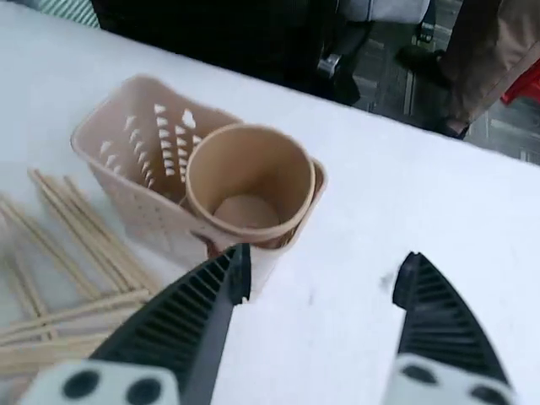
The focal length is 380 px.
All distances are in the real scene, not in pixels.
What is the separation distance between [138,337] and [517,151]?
169.4cm

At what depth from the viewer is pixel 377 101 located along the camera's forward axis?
146.5cm

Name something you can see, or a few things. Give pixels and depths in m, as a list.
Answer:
- basket [118,155]: 0.277 m

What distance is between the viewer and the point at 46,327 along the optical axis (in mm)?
316

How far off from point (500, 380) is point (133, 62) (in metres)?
0.486

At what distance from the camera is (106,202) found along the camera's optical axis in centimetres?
37.3

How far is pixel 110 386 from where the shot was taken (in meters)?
0.071

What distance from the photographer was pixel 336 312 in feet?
1.191

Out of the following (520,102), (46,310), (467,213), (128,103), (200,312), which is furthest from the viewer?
(520,102)

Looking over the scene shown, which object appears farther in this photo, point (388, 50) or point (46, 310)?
point (388, 50)

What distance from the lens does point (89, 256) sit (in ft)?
1.136

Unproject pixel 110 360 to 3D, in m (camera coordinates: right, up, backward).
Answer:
(-0.035, -0.033, -0.081)

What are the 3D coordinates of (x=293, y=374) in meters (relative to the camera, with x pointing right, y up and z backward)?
(0.014, -0.150, -0.334)

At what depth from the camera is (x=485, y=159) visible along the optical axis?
1.552ft

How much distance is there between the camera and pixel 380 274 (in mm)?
387

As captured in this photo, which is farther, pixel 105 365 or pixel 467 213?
pixel 467 213

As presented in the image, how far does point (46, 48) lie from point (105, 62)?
0.070 metres

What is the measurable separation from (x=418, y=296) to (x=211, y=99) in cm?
39.7
